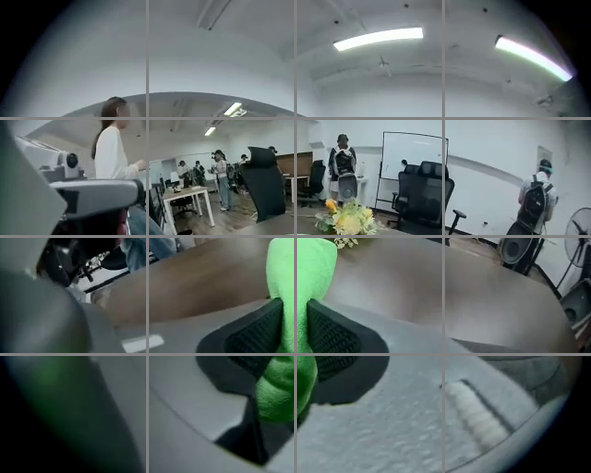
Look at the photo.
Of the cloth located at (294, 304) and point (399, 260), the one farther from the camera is point (399, 260).
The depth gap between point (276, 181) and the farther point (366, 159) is 142 cm.
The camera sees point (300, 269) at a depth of 11 cm.
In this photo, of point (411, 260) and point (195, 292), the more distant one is point (411, 260).
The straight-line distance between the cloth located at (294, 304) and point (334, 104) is 395 cm.
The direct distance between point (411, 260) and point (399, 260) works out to 3 cm.
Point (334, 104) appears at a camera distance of 253 cm.
